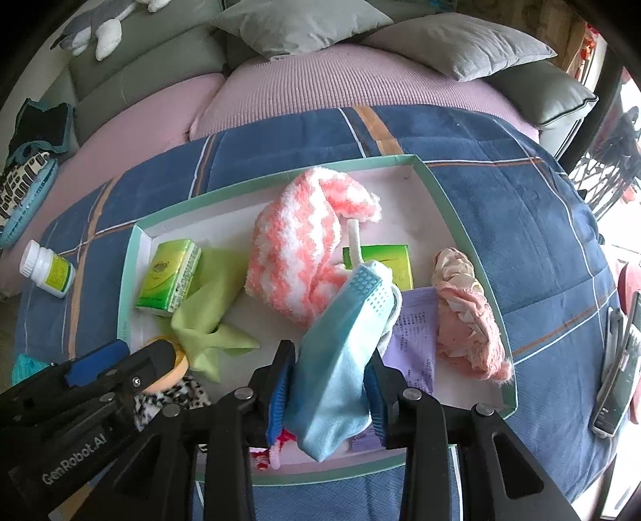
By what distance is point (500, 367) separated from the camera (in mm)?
117

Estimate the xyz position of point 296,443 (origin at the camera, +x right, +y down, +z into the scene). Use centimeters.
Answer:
(-1.9, 11.0, 14.2)

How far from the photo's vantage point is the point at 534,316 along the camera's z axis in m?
0.154

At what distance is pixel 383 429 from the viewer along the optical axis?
0.066 metres

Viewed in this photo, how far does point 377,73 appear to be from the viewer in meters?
0.340

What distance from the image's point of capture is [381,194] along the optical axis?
0.698 ft

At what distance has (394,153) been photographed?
236 millimetres

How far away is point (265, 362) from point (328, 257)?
8.5 cm

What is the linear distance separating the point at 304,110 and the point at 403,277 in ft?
1.039

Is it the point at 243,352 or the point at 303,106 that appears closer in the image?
the point at 243,352

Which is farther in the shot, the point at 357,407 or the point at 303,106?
the point at 303,106

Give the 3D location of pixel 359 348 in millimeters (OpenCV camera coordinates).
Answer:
(14, 26, 93)

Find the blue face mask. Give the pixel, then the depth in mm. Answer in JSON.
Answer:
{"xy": [341, 333], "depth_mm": 92}

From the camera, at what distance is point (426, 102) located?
0.316m

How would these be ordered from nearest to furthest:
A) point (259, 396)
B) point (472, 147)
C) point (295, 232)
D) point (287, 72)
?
point (259, 396), point (295, 232), point (472, 147), point (287, 72)

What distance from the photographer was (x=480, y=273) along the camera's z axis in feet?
0.495

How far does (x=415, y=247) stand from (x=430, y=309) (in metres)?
0.072

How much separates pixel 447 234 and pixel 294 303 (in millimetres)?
138
